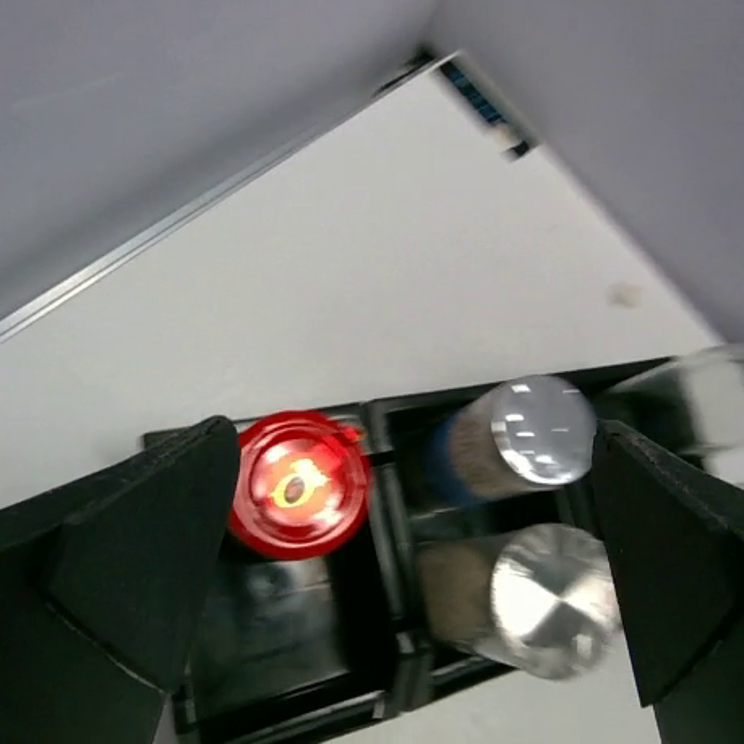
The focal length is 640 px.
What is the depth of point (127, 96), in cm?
34.8
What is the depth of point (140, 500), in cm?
10.2
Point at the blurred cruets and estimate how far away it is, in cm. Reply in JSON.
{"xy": [739, 396], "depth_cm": 31.9}
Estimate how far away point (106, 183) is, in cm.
39.5
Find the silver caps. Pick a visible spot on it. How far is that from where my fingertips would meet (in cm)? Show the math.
Where the fingertips would meet: at (412, 432), depth ≈ 14.9 cm
Silver caps: at (542, 430), depth ≈ 31.8 cm
Ahead = object depth − fingertip depth = 31.8 − 14.9 = 16.9 cm
Right of the fingertips ≈ 5.9 cm
Down from the fingertips ≈ 1.8 cm
Distance = √(ahead² + right² + down²) = √(16.9² + 5.9² + 1.8²) = 18.0 cm
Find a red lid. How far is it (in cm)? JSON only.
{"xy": [299, 482], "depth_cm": 27.8}
